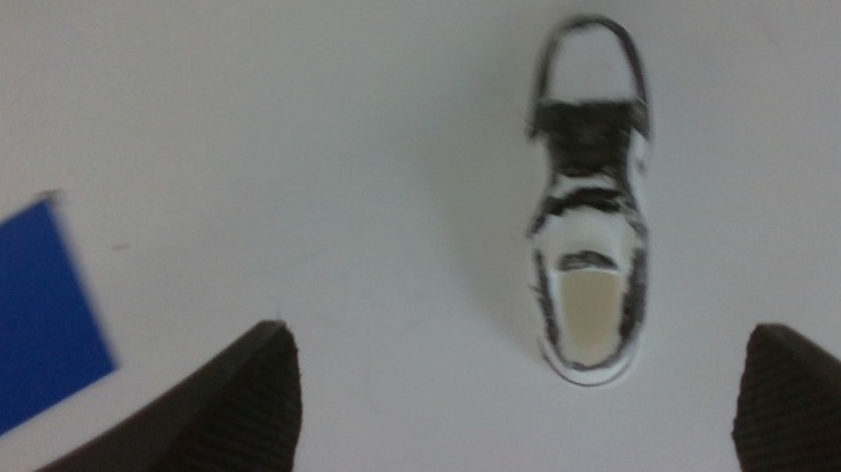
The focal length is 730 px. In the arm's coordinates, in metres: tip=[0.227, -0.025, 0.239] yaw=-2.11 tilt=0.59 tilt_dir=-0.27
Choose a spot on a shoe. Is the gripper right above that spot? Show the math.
Shoe: at (591, 128)
Going straight down, the gripper lands at: (572, 362)
Gap right in the picture ≈ 0.011 m
Gap up in the picture ≈ 0.091 m
Picture right, in the arm's axes = (cos(yaw), sin(yaw)) = (cos(-2.11), sin(-2.11)) = (-0.513, -0.858)
Picture up, in the arm's axes = (-sin(yaw), cos(yaw)) = (0.858, -0.513)
Move = gap right × picture right + gap up × picture up = 0.011 × (-0.513, -0.858) + 0.091 × (0.858, -0.513) = (0.072, -0.056) m
Target = tip + move = (0.227, -0.025) + (0.072, -0.056) = (0.299, -0.081) m
Distance to move = √(0.072² + (-0.056)²) = 0.091 m
Lined up (within 0.02 m)? 0.091 ≥ 0.02, so no
